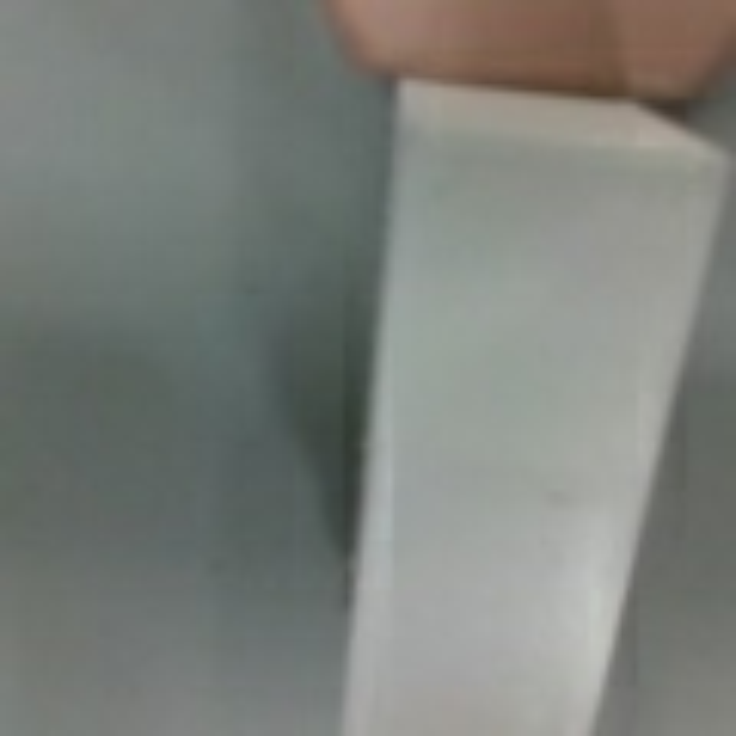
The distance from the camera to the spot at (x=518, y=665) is 0.069 metres.
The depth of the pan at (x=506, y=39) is 0.074 metres.
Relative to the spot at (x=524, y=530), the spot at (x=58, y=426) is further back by 0.044 metres.
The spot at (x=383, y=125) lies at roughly 0.094 metres from the camera.
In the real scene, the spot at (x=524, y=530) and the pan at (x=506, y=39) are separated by 0.039 metres, point to point.
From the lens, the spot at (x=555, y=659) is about 0.068 metres away.
